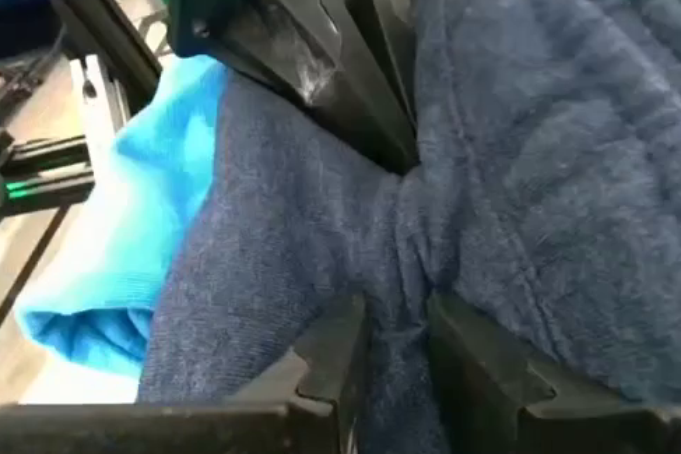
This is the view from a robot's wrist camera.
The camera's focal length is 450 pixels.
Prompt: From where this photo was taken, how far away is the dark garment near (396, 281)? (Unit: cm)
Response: 10.3 centimetres

